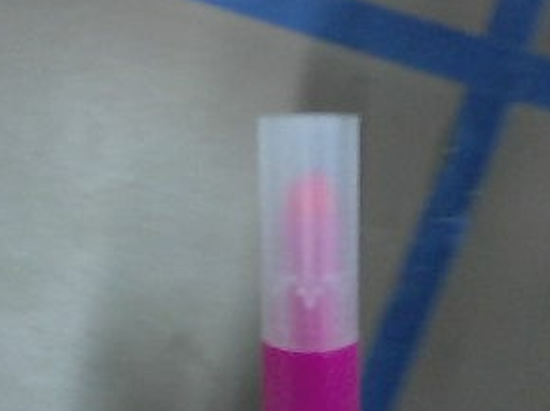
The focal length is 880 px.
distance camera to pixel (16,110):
0.18 metres.
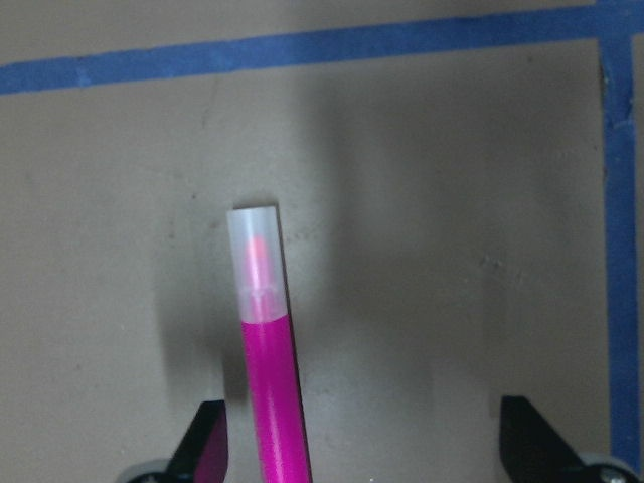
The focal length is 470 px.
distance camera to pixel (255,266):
0.15 metres.
